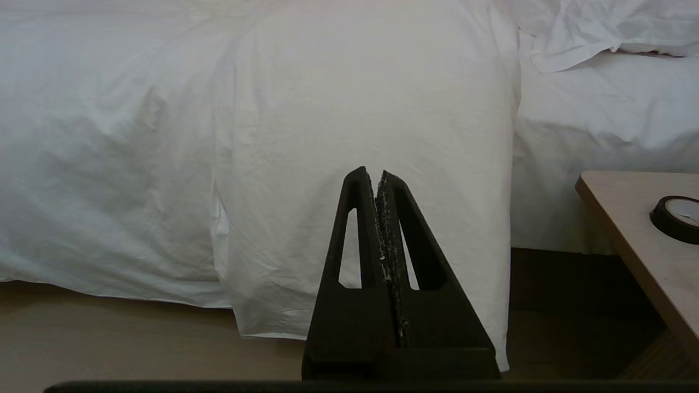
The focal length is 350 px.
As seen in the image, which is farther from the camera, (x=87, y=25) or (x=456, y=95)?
(x=87, y=25)

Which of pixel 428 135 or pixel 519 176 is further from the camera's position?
pixel 519 176

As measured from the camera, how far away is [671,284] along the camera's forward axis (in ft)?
1.02

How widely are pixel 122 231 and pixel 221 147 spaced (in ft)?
0.85

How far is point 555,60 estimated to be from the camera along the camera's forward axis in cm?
51.1

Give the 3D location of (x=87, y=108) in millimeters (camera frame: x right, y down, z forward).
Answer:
(-386, -128, 510)

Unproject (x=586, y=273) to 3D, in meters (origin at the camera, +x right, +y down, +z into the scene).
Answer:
(0.515, 0.169, 0.763)

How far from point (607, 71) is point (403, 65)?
1.049 ft

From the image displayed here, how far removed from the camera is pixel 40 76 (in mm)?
527

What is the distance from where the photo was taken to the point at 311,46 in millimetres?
459

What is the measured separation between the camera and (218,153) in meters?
0.47

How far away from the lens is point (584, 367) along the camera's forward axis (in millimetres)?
772

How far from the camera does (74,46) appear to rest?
1.805 ft

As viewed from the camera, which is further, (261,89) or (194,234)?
(194,234)

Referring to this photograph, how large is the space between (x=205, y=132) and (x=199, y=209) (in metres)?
0.12

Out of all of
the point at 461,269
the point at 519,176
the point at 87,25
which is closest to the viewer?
the point at 461,269

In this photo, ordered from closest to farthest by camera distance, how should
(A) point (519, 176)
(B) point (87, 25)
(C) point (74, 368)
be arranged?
(A) point (519, 176), (B) point (87, 25), (C) point (74, 368)

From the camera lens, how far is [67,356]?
0.77 metres

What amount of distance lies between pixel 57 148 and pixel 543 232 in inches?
29.76

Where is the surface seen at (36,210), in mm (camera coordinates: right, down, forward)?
(-503, 23, 556)

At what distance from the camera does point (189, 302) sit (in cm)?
62.9

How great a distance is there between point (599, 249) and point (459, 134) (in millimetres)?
387

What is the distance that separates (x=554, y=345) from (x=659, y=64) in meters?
0.61
